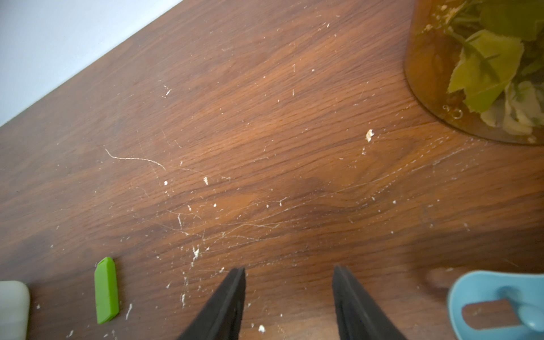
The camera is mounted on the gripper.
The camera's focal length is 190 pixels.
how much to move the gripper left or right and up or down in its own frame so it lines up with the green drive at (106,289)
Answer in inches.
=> 7.3 in to the left, then 4.1 in down
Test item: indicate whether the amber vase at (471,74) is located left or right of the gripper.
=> right
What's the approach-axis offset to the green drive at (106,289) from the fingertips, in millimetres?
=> 62 mm
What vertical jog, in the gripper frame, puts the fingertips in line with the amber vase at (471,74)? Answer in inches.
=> 3.4 in up
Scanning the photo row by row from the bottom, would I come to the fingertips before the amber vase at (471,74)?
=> yes
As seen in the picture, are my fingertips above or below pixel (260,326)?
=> above
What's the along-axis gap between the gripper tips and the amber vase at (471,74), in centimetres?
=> 6.8 cm
